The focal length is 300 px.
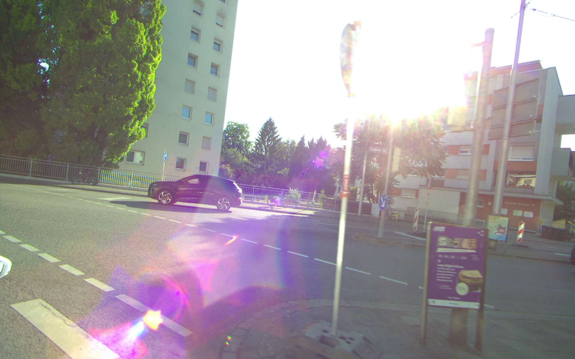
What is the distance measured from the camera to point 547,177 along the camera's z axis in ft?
102

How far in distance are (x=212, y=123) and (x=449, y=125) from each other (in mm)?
33811

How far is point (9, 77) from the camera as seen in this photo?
17669 mm

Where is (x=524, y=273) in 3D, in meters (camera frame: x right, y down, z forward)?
(6.51, 2.28, 8.15)

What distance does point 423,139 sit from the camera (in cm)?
2228

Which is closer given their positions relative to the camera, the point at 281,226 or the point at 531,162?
the point at 281,226

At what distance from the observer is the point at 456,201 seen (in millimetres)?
33414

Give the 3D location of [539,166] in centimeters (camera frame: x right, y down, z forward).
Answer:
(2466, -195, 2906)

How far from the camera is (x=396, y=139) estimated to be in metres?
10.4

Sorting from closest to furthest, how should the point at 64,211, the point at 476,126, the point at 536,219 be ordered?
1. the point at 476,126
2. the point at 64,211
3. the point at 536,219

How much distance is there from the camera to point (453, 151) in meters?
35.6

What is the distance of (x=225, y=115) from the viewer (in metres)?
35.5

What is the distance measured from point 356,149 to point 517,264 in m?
9.81

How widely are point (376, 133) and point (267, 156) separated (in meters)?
48.7

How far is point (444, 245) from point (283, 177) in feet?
225

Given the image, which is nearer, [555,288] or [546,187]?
[555,288]

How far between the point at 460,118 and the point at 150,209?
10981mm

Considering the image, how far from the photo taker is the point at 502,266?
8.80 meters

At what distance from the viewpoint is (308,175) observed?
79.4m

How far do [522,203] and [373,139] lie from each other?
19.7 meters

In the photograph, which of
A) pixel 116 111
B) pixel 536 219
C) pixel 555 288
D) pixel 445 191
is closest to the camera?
pixel 555 288

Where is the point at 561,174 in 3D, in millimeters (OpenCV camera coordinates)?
(29295, -1344, 31750)
